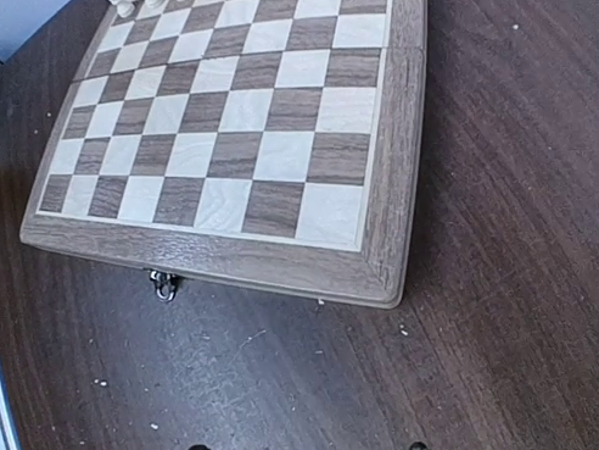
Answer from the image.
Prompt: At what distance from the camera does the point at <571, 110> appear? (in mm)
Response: The camera is 204 millimeters from the point at <571, 110>.

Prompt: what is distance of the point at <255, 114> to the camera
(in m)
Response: Somewhere near 0.236 meters.

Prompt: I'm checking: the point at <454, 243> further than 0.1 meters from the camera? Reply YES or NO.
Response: YES

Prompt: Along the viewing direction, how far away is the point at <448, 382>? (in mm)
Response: Roughly 186 millimeters.

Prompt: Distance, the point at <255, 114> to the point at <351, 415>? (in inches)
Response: ~6.9 inches

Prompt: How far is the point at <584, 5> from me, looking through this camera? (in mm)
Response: 219 millimeters or so.

